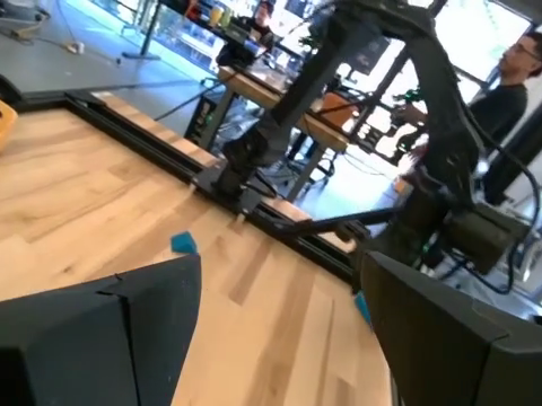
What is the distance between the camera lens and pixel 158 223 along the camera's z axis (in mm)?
548

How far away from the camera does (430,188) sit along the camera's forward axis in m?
0.47

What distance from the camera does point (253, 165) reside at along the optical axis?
0.66 m

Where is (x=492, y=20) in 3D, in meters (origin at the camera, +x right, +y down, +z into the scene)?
(2.279, -1.879, 3.912)

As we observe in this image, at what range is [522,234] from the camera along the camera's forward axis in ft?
1.41

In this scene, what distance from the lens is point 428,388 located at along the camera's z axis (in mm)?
75

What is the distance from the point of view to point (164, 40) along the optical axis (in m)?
4.59

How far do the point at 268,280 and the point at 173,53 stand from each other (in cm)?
471.2

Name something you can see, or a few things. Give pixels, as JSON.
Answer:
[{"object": "person", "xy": [515, 84]}]

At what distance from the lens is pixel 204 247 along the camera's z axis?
0.56 metres

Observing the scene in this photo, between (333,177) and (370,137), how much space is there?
136.6 centimetres

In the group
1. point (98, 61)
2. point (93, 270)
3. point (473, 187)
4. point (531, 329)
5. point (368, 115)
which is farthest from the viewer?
point (98, 61)

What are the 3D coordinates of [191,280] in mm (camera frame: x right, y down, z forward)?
(-21, 20, 92)

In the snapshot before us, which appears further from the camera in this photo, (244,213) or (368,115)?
(368,115)

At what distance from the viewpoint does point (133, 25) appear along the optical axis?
462.1 centimetres

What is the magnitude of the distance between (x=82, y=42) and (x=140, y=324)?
15.090 ft

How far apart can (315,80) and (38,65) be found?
10.543 ft

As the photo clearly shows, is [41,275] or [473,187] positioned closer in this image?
[41,275]
